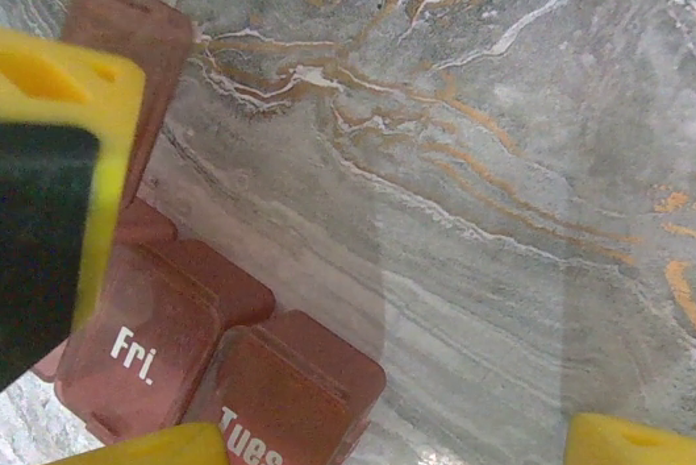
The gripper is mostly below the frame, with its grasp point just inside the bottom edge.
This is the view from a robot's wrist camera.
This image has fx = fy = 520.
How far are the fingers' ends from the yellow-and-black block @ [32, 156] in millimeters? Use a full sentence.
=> Measured at the fingertips, my distance to the yellow-and-black block @ [32, 156] is 72 mm.
